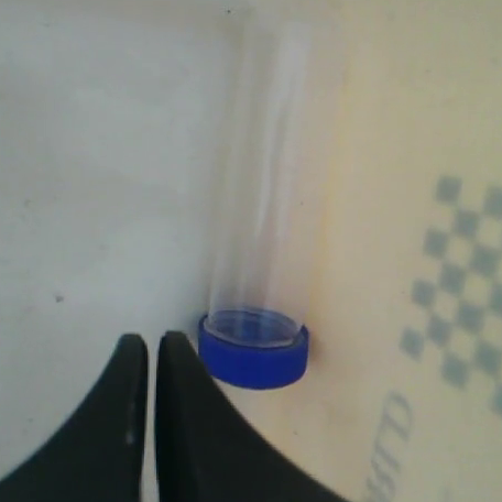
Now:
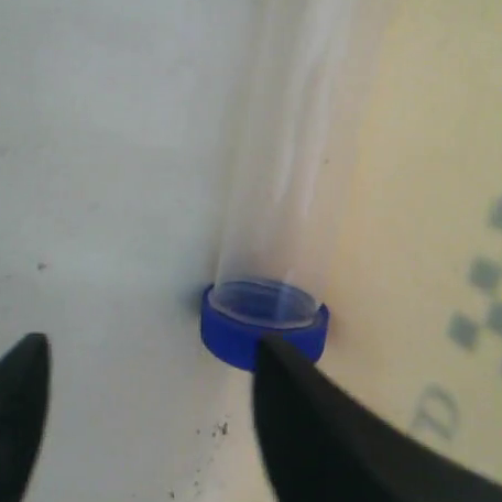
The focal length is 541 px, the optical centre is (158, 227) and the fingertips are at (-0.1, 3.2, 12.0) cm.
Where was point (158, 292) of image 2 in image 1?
[161, 319]
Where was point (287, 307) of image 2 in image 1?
[271, 329]
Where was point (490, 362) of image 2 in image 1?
[432, 368]
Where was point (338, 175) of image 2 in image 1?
[312, 213]
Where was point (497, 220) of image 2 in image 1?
[428, 248]
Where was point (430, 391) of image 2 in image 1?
[391, 397]
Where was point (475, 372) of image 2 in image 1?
[421, 378]
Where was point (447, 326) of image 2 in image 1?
[399, 339]
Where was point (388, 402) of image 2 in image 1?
[359, 406]
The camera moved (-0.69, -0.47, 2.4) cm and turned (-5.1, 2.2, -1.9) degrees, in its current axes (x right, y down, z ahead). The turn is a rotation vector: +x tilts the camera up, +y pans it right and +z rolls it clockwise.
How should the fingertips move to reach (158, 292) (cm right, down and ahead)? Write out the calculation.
Same point in image 1: (161, 319)
Lens distortion: small
With the camera's turn undone = (161, 319) rotated by (5.1, -2.2, 1.9) degrees = (138, 270)
Shift in y = 270 - 292 = -22 px
Pixels from centre = 270 - 227 = 43 px
Depth = (focal length * move down - pixels from centre * move ahead) / shift = (541 * (-0.47) - 43 * 2.4) / (-22) = (-254.27 - 103.2) / (-22) = -357.47 / (-22) = 16.2 cm
Right of the camera = (x - centre x) * depth / focal length = (158 - 158) * 16.2 / 541 = 0.0 cm
Down from the camera = (y - centre y) * depth / focal length = (292 - 227) * 16.2 / 541 = 1.9 cm
From the fingertips = (right, down, depth) - fingertips = (0.0, 1.9, 16.2) - (-0.1, 3.2, 12.0) = (0.1, -1.3, 4.2) cm
Between the fingers? no
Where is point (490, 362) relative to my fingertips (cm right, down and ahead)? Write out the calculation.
Same point in image 1: (432, 368)
Lens distortion: small
With the camera's turn undone = (432, 368) rotated by (5.1, -2.2, 1.9) degrees = (398, 324)
Shift in x = 398 - 490 = -92 px
Pixels from centre = 398 - 158 = 240 px
Depth = (focal length * move right - pixels from centre * move ahead) / shift = (541 * (-0.69) - 240 * 2.4) / (-92) = (-373.29 - 576) / (-92) = -949.29 / (-92) = 10.3 cm
Right of the camera = (x - centre x) * depth / focal length = (490 - 158) * 10.3 / 541 = 6.3 cm
Down from the camera = (y - centre y) * depth / focal length = (362 - 227) * 10.3 / 541 = 2.6 cm
From the fingertips = (right, down, depth) - fingertips = (6.3, 2.6, 10.3) - (-0.1, 3.2, 12.0) = (6.4, -0.6, -1.7) cm
Between the fingers? no
